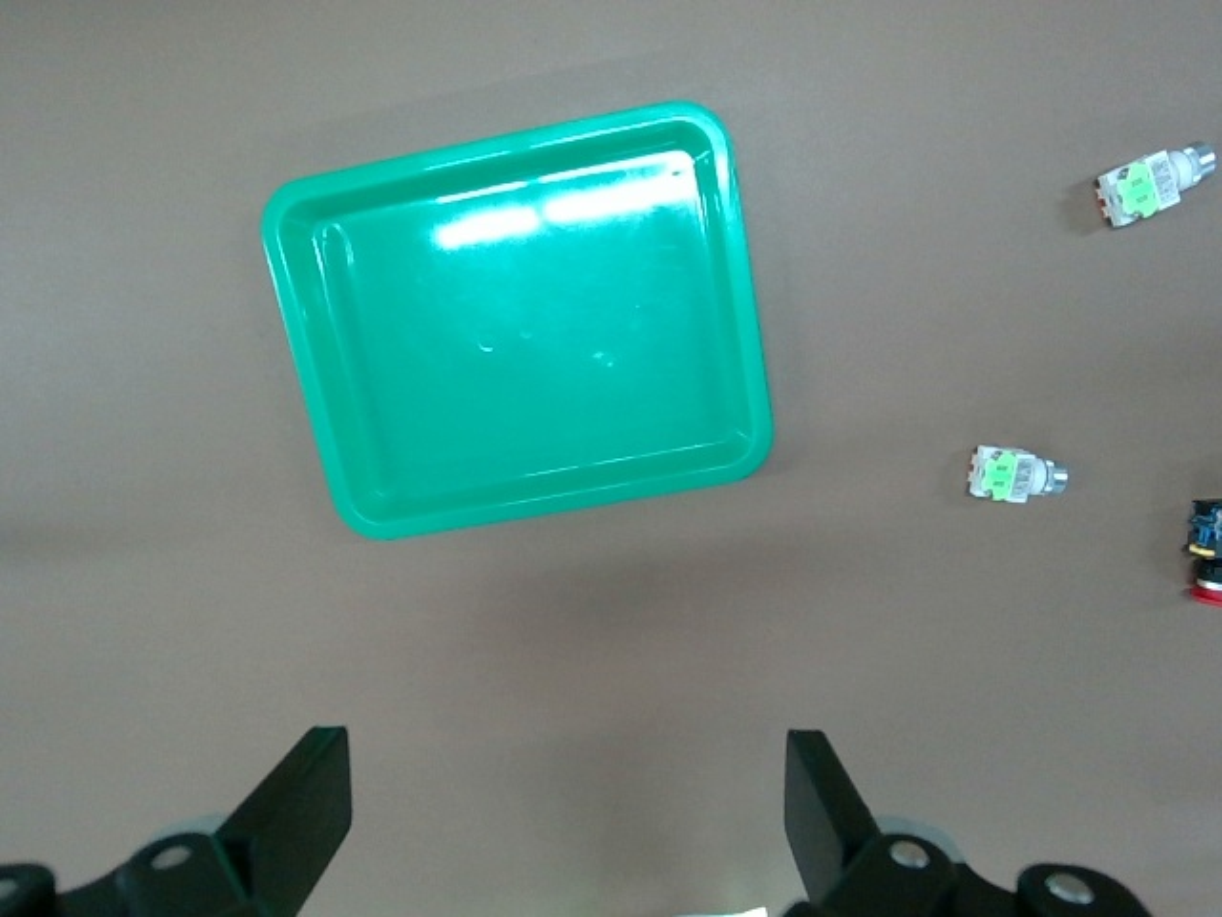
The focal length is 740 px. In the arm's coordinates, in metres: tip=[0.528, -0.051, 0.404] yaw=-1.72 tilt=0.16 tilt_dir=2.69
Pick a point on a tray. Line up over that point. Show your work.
Tray: pixel (520, 310)
Going straight down, the gripper lands at: (628, 419)
Offset right in the image ~ -0.079 m
Offset up in the image ~ 0.083 m
Image right, in the arm's axes = (cos(yaw), sin(yaw)) = (cos(-1.72), sin(-1.72)) = (-0.149, -0.989)
Image up, in the arm's axes = (-sin(yaw), cos(yaw)) = (0.989, -0.149)
Move = offset right * image right + offset up * image up = -0.079 * (-0.149, -0.989) + 0.083 * (0.989, -0.149) = (0.094, 0.066) m
New position = tip + move = (0.528, -0.051) + (0.094, 0.066) = (0.622, 0.015) m
Distance to move = sqrt(0.094**2 + 0.066**2) = 0.115 m
Lined up already (within 0.02 m)? 0.115 >= 0.02, so no
